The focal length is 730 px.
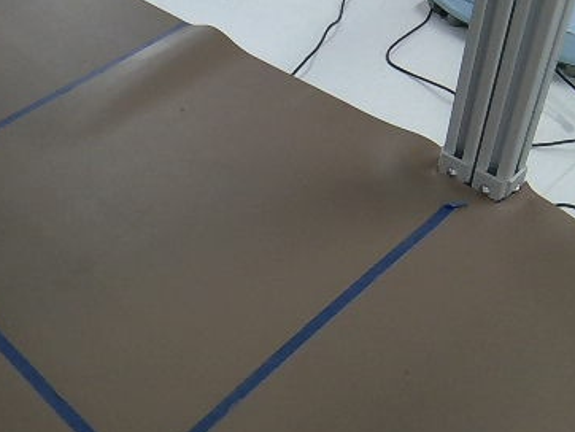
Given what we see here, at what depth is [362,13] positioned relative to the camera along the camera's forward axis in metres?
1.07

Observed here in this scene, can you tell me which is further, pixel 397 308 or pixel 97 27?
pixel 97 27

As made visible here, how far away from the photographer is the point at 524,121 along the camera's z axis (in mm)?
576

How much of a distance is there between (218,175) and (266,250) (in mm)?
103

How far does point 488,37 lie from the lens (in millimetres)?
557

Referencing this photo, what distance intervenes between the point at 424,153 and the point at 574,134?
275 millimetres

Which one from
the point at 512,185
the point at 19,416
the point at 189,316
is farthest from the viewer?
the point at 512,185

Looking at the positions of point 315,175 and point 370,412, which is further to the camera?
point 315,175

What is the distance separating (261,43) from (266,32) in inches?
1.12

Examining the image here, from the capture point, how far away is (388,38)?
102.3 cm

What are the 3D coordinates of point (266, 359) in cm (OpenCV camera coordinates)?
(-1.5, 10.4, 52.4)

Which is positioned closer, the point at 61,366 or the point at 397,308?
the point at 61,366

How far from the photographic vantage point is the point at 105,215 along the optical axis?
634 millimetres

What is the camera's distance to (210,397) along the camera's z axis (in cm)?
50.2

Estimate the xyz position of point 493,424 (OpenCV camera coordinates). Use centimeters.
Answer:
(13.5, 13.8, 48.7)

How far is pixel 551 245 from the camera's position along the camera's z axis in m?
0.60

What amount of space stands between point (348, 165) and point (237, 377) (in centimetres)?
24.4

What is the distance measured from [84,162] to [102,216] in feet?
0.26

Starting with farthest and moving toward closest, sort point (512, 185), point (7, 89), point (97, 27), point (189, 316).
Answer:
point (97, 27) → point (7, 89) → point (512, 185) → point (189, 316)

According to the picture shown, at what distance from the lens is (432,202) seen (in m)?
0.64

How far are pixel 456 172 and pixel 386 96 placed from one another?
0.31 metres

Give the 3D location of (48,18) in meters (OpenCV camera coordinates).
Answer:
(-0.286, -0.237, 0.877)

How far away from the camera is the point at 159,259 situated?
0.59 m
